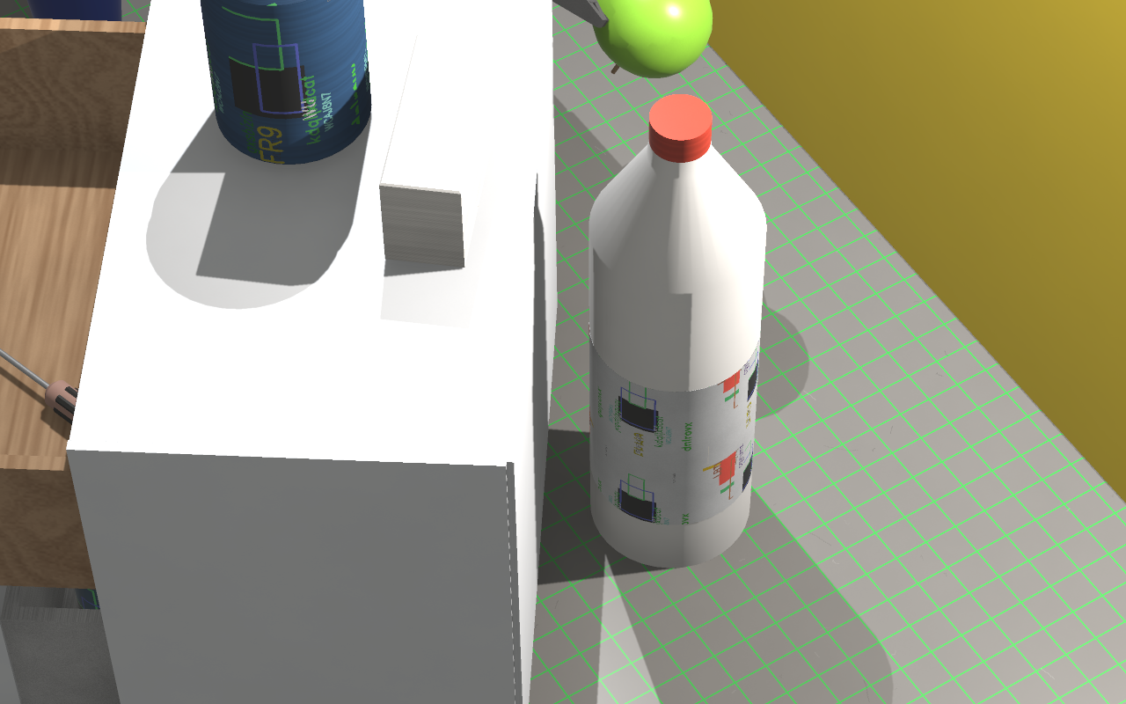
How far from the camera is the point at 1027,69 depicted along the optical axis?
76.30 inches

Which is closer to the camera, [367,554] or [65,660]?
[367,554]

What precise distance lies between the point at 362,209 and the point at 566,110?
41.3cm

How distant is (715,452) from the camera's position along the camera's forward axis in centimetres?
169.0

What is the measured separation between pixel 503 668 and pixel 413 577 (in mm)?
87

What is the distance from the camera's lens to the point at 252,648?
1611mm

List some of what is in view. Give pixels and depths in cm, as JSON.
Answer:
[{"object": "bottle", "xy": [674, 345], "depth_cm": 161.2}]

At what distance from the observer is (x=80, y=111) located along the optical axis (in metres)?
1.748

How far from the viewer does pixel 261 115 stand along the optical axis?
1.567 metres

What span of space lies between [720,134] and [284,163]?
43.8cm

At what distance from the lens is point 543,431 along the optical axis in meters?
1.760

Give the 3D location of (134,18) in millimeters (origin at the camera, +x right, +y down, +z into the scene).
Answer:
(-267, -208, 2026)

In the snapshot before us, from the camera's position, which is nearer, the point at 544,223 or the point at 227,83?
the point at 227,83

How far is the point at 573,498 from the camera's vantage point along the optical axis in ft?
5.879

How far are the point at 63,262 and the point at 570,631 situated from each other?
1.093 feet

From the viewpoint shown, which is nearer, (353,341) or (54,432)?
(353,341)

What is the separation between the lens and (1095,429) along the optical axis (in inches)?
81.12

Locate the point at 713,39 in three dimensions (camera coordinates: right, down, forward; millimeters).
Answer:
(107, -222, 2313)
